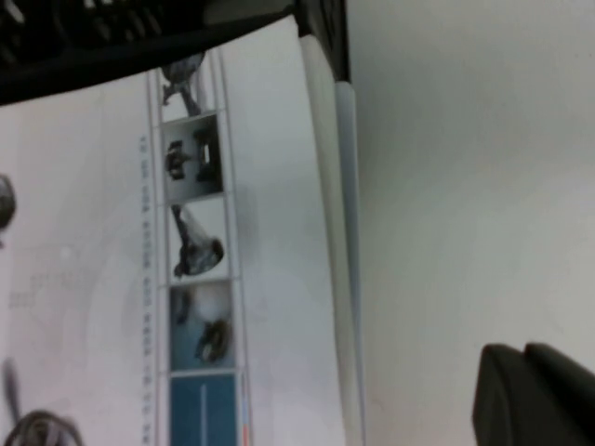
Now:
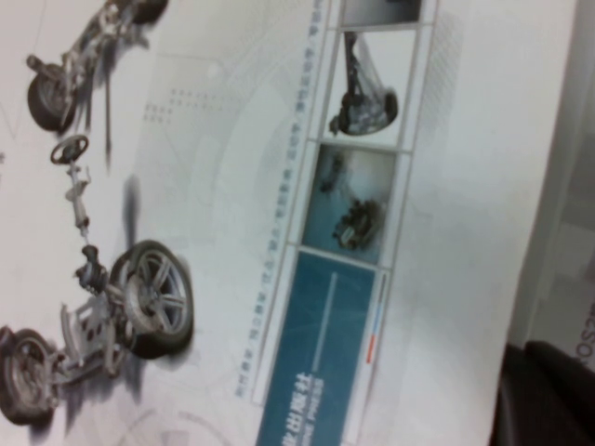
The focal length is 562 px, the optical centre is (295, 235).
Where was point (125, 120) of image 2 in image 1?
out of view
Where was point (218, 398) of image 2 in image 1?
out of view
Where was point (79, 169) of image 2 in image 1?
out of view
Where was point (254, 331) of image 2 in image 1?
out of view
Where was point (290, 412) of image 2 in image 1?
out of view
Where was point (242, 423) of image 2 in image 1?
out of view
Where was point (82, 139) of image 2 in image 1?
out of view
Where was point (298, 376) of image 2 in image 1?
out of view
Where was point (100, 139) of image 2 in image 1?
out of view
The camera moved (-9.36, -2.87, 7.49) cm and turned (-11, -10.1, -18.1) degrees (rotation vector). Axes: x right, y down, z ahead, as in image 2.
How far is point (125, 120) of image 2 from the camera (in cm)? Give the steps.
Same point in image 1: out of view, so can't triangulate
Estimated depth ≈ 16.1 cm
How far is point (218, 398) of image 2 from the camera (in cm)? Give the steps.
Same point in image 1: out of view, so can't triangulate
Estimated depth ≈ 13.6 cm
